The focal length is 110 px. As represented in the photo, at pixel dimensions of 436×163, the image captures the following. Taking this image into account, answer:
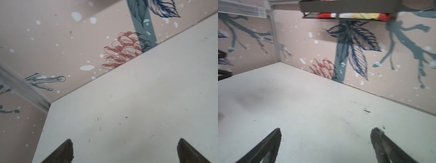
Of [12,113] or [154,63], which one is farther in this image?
[12,113]

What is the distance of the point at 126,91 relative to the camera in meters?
0.38

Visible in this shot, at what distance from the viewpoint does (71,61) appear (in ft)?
1.69

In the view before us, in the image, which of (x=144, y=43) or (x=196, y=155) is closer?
(x=196, y=155)

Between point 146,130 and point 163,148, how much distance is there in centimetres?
5.2

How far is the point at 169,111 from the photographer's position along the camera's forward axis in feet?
0.84

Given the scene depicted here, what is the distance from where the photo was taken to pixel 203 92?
0.24m

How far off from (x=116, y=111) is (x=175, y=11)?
503 mm

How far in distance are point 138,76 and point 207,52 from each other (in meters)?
0.24

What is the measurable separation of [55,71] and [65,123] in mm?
232

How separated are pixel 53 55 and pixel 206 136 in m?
0.56

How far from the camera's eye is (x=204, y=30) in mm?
398

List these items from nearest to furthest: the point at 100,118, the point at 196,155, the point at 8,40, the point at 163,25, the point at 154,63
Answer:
1. the point at 196,155
2. the point at 100,118
3. the point at 154,63
4. the point at 8,40
5. the point at 163,25

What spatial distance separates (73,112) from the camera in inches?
17.16

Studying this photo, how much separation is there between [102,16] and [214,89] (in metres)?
0.44

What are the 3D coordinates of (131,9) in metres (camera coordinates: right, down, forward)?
(0.099, -0.282, 0.441)

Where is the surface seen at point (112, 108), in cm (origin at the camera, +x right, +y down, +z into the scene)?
(1.4, 8.3, 35.6)

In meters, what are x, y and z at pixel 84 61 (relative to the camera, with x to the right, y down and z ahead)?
(-0.108, -0.086, 0.525)

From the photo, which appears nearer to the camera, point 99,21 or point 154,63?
point 154,63

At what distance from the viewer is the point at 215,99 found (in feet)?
0.71

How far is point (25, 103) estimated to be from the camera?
0.52m

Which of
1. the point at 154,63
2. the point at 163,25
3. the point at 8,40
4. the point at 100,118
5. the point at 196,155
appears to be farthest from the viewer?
the point at 163,25

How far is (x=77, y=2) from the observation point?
1.352ft
